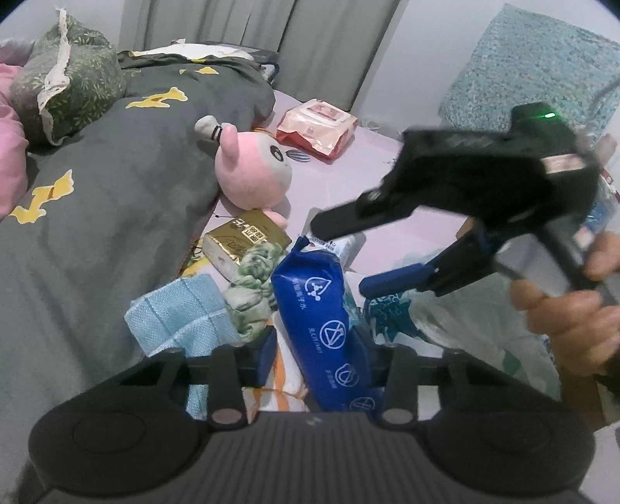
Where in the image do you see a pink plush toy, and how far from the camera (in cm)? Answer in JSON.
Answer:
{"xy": [252, 170], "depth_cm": 26.1}

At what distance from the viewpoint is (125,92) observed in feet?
1.264

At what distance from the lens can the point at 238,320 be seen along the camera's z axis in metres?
0.201

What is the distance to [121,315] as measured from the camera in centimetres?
16.9

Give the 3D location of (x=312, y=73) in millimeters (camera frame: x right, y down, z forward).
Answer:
(-5, -1516, 1939)

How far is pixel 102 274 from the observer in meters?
0.168

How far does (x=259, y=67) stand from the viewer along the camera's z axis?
49.2cm

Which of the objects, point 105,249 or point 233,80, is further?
point 233,80

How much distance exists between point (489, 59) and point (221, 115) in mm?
1910

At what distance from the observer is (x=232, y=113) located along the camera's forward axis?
1.226ft

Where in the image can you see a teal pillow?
[534, 66]

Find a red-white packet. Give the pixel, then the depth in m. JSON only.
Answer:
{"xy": [314, 127], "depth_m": 0.453}

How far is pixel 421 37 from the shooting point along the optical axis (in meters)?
1.456

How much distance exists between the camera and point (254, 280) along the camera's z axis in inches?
8.81

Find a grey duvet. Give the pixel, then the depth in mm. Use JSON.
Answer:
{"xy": [96, 194], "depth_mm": 188}

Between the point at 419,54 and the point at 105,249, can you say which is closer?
the point at 105,249

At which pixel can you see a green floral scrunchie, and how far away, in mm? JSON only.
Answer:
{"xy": [252, 287], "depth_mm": 220}

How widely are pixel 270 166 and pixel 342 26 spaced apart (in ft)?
7.188

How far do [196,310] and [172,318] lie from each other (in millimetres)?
17

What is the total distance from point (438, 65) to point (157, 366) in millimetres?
2295

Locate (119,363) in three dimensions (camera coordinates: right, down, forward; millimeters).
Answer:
(-129, 65, 153)

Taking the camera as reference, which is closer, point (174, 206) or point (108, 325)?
point (108, 325)

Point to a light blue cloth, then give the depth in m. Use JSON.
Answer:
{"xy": [183, 313], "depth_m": 0.173}
